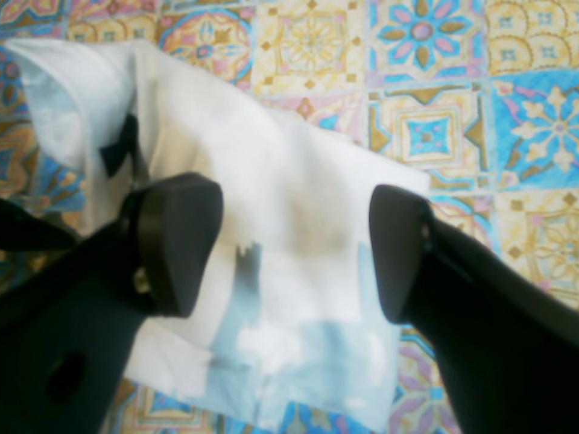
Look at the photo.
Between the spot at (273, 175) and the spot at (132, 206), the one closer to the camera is the spot at (132, 206).
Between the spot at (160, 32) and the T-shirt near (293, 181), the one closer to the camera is the T-shirt near (293, 181).
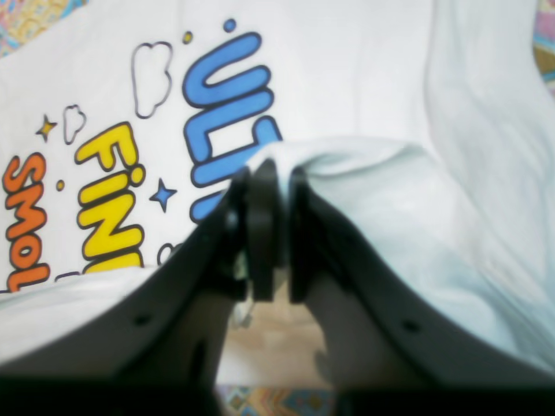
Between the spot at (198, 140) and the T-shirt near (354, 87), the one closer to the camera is the T-shirt near (354, 87).
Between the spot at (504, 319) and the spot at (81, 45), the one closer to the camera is the spot at (504, 319).
